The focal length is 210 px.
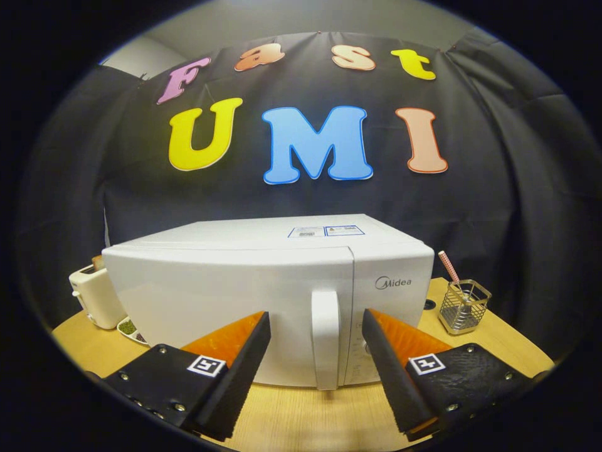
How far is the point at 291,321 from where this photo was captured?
161 mm

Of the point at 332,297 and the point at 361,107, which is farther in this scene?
the point at 361,107

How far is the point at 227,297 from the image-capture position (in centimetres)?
16.1

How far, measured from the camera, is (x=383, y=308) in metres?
0.15

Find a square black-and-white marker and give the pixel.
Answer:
[206,365]

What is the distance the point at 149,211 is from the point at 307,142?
0.65 metres

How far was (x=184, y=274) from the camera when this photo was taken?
16.1 centimetres

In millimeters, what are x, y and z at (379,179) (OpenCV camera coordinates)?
(222, -155, 549)

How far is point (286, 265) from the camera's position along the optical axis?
0.15 meters

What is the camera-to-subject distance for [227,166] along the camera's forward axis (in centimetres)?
59.6

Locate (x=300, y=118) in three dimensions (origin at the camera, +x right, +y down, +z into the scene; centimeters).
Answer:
(-0.8, -38.0, 55.6)

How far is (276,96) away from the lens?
55.9 cm

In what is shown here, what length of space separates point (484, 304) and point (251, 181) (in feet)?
2.23

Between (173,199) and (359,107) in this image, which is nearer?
(359,107)

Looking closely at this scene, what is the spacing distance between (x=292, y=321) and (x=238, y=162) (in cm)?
56.7

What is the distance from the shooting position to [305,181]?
0.57 metres

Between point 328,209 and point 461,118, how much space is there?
0.64 meters

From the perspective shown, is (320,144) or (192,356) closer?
(192,356)
